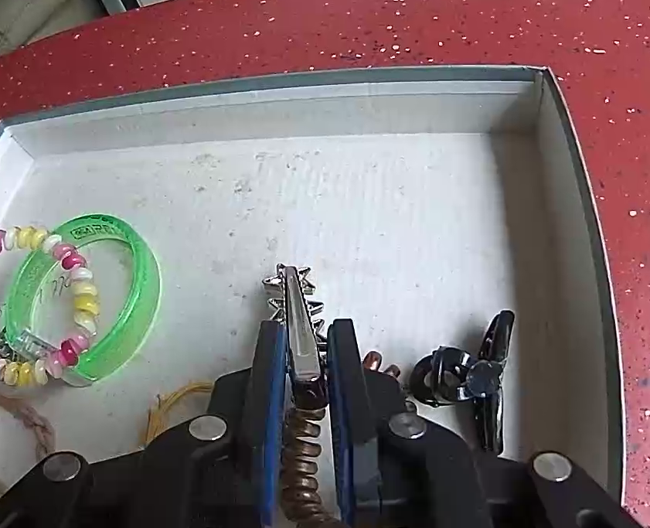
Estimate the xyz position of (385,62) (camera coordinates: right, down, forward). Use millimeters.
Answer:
(32, -104, 231)

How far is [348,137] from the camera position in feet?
0.672

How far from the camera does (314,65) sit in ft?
0.791

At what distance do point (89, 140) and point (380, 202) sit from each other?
0.163 m

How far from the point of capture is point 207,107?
20.2cm

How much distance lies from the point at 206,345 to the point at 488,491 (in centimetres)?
12.2

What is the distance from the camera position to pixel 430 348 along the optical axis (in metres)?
0.153

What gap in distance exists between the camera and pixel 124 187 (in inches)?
8.57

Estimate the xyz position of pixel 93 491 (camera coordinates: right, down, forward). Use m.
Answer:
(-0.036, 0.037, 0.063)

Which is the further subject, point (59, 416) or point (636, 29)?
point (636, 29)

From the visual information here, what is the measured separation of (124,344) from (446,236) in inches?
4.96

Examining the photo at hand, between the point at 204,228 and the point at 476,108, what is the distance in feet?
0.407

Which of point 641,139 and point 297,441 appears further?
point 641,139

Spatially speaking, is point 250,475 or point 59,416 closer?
point 250,475

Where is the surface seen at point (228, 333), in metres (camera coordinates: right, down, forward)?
(-0.035, 0.025, 0.168)

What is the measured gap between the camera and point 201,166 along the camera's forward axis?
0.702 ft

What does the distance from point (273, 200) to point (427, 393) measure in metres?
0.102

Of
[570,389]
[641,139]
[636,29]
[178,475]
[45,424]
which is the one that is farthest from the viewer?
[636,29]

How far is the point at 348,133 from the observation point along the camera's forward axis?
205mm

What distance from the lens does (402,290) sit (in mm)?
165

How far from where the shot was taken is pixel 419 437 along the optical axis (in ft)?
0.248

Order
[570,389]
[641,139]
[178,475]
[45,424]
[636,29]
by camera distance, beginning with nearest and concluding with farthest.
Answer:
[178,475] → [570,389] → [45,424] → [641,139] → [636,29]

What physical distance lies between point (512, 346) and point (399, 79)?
0.109 metres
